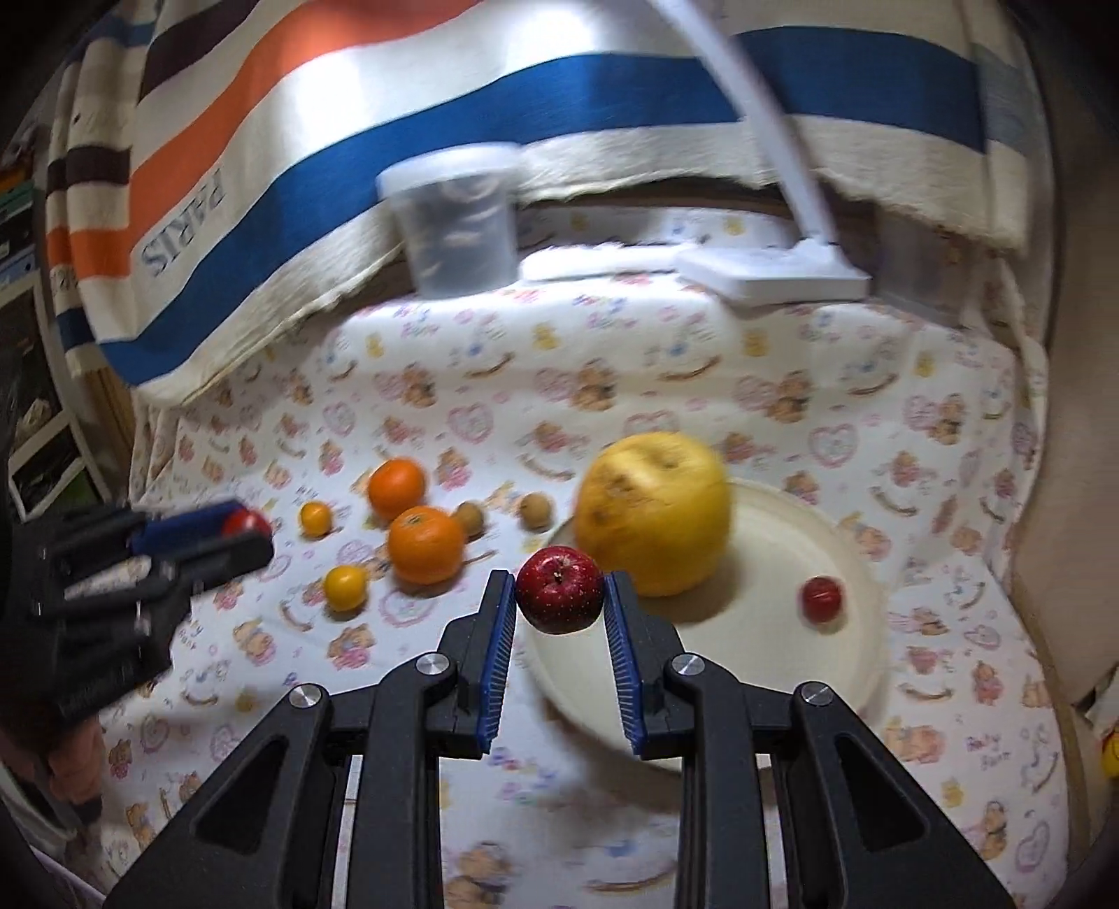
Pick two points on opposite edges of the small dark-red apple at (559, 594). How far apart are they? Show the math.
Physical span ≈ 2.5 cm
Endpoints: (559, 545), (559, 634)
Apparent span = 634 - 545 = 89 px
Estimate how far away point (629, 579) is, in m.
0.112
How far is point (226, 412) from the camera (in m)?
0.369
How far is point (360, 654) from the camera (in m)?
0.210
